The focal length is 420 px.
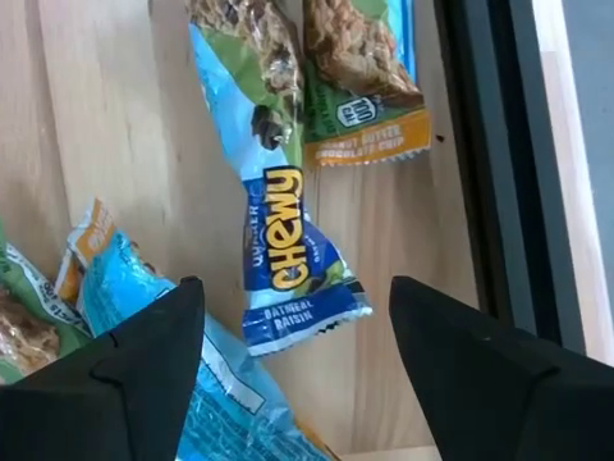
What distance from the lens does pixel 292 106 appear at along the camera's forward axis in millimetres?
117

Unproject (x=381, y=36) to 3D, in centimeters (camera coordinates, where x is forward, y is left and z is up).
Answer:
(11.9, -2.1, 5.4)

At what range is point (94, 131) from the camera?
0.136 m

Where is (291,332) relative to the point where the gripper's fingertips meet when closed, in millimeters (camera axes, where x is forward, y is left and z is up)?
(6, 5, -11)

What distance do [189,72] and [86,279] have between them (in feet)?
0.249

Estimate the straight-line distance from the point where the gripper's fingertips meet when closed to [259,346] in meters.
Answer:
0.020

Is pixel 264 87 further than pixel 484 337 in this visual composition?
Yes

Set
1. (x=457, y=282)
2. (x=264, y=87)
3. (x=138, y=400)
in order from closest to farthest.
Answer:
(x=138, y=400) → (x=264, y=87) → (x=457, y=282)

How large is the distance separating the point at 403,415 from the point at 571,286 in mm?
64

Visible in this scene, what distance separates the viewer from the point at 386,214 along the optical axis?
0.454ft

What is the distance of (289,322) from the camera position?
11.7cm

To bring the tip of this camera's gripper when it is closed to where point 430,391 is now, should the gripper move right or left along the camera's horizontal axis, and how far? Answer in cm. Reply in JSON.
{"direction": "right", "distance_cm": 2.6}

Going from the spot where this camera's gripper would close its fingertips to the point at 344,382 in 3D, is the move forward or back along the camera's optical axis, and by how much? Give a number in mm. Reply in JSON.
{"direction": "forward", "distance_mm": 28}

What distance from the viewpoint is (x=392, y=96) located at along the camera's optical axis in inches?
4.65

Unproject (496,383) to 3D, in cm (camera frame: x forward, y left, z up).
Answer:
(7.1, -3.1, -2.5)

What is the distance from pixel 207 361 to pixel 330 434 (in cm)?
5.0

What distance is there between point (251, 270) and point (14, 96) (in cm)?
10.5

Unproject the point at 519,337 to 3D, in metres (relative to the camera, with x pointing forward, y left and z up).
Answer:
(0.077, -0.037, -0.019)

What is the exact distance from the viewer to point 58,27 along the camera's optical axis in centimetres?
13.6

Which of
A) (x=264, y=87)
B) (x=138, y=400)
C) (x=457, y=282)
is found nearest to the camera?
(x=138, y=400)

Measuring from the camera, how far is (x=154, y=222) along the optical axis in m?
0.137

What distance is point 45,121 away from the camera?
135 millimetres

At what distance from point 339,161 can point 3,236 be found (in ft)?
0.350

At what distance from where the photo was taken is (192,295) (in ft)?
0.295

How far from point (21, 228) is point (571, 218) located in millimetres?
183
